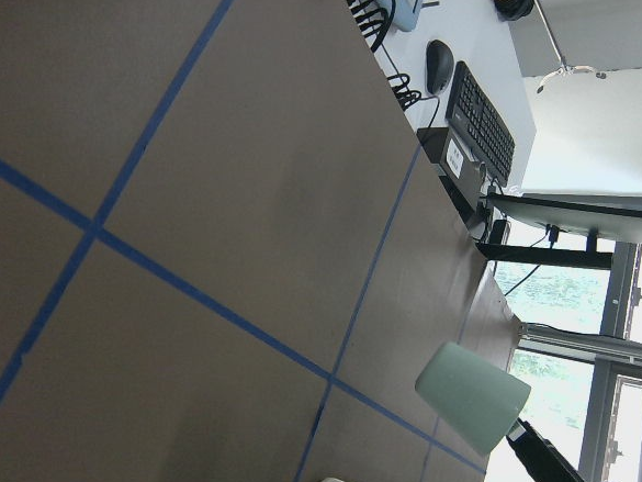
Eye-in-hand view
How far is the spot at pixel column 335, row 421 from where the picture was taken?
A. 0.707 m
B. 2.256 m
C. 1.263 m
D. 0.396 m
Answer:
A.
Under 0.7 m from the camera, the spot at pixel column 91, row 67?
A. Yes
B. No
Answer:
A.
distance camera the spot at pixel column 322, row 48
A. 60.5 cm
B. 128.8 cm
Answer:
A.
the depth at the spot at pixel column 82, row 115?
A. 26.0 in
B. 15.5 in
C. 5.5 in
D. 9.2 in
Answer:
B.
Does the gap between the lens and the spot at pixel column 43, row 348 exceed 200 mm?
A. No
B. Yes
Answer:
B.
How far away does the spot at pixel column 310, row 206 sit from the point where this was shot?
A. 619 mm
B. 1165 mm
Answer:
A.
